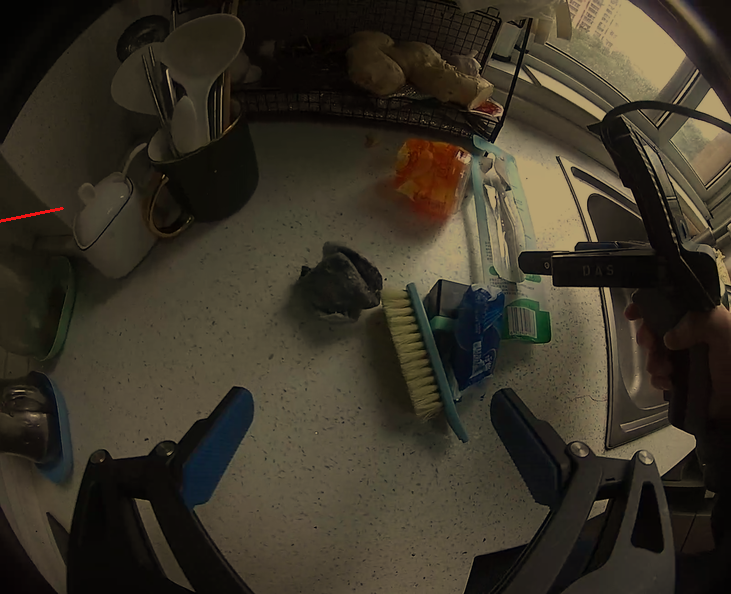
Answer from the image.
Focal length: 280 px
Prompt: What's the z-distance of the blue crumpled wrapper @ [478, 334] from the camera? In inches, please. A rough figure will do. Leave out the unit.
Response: 6

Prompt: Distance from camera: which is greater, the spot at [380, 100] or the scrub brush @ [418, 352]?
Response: spot at [380, 100]

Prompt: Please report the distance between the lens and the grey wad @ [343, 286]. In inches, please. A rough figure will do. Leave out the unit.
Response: 7

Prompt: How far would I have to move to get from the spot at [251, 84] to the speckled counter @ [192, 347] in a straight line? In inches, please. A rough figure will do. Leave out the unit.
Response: 11

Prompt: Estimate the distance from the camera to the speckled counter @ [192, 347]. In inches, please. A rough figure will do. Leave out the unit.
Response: 8

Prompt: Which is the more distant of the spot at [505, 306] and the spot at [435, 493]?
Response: spot at [505, 306]

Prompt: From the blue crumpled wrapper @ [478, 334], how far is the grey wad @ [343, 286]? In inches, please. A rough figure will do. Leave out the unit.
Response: 4

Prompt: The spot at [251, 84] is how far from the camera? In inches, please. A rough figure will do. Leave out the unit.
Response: 9

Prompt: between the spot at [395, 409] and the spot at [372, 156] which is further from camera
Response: spot at [372, 156]

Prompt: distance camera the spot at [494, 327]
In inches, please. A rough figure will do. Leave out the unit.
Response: 7

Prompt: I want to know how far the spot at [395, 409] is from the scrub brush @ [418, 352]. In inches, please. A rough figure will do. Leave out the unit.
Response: 2

